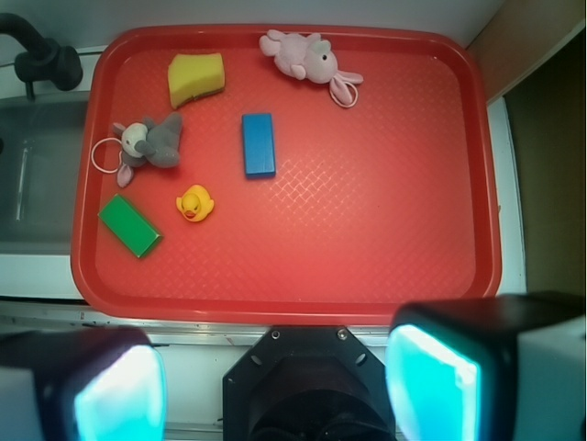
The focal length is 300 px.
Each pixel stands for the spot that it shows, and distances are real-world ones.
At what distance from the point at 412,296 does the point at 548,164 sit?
181mm

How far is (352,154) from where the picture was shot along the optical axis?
29.7cm

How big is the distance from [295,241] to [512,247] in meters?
0.223

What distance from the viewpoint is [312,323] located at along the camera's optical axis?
0.879 ft

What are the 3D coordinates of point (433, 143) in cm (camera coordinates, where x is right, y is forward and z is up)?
(15.6, 29.9, 8.2)

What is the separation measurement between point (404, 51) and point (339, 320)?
0.281 m

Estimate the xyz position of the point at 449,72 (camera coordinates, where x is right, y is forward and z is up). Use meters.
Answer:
(0.182, 0.307, 0.162)

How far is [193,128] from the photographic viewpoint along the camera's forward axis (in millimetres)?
299

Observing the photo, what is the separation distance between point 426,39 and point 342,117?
4.88 inches

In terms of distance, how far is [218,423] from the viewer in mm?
275

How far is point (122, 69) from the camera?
1.024 ft

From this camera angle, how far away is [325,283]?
11.16 inches

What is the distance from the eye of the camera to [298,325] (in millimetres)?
267

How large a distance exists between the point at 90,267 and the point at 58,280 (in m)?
0.045

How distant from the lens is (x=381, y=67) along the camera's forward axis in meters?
0.306

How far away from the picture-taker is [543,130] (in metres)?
0.267

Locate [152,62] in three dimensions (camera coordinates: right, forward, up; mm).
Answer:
(-135, 312, 174)

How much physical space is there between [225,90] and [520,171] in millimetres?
318
